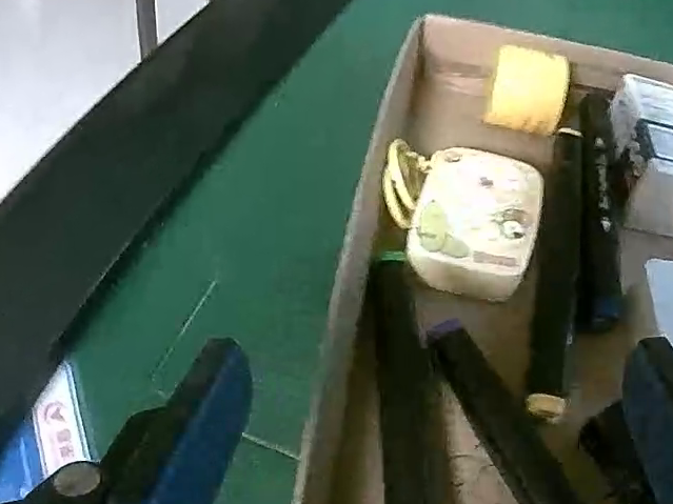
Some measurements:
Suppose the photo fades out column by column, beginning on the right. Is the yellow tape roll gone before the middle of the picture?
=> yes
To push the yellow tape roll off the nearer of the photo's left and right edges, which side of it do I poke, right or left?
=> left
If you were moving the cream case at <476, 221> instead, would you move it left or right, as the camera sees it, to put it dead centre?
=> left
